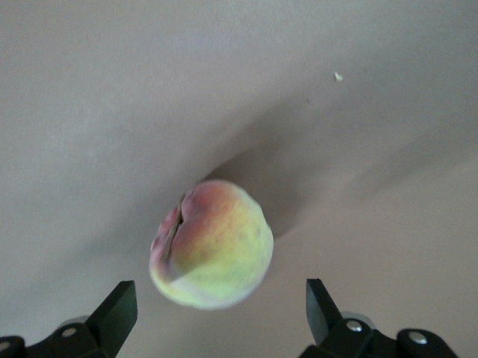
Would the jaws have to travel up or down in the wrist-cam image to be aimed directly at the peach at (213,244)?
up
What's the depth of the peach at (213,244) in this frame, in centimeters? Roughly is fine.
16 centimetres
